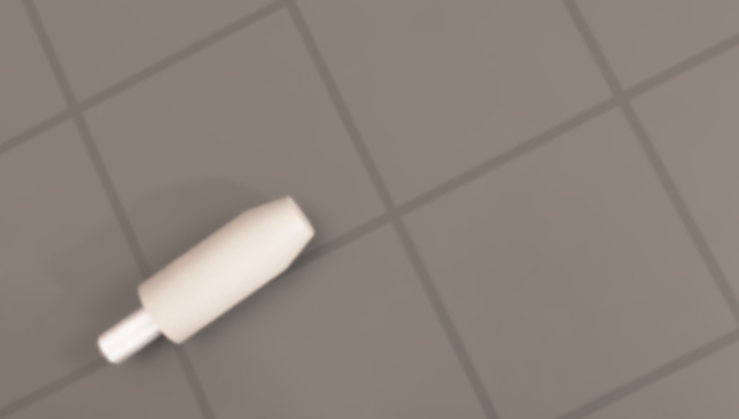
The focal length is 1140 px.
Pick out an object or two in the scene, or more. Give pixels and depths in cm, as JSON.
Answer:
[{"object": "plug", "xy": [212, 278], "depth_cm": 18.1}]

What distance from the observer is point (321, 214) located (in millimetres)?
191

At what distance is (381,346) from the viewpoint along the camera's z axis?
18.7 cm

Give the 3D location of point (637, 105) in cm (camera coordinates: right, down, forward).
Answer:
(4.4, -1.7, 18.4)

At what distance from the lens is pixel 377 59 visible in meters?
0.193

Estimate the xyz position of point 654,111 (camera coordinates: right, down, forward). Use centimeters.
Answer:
(4.7, -1.6, 18.4)

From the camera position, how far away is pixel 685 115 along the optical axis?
0.183 metres

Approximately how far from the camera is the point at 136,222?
0.197 m

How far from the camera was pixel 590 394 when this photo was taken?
0.590 ft

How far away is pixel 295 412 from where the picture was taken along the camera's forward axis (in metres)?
0.188

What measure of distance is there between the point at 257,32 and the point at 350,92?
0.020 metres

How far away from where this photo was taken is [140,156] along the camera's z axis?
0.198 meters
